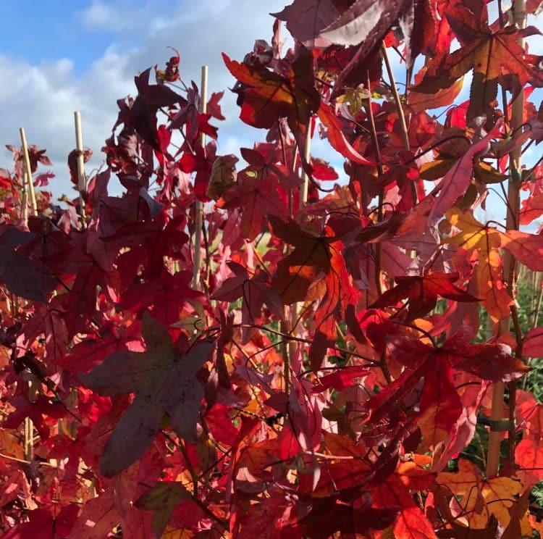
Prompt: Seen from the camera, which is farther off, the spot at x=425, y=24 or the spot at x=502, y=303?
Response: The spot at x=502, y=303.

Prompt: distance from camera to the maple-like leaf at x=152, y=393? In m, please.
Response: 0.684 m.

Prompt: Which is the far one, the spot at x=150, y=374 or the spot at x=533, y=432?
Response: The spot at x=533, y=432.

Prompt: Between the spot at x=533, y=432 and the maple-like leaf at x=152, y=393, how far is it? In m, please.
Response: 0.381 m.

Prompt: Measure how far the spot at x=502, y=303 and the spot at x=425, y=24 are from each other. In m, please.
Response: 0.262 m.

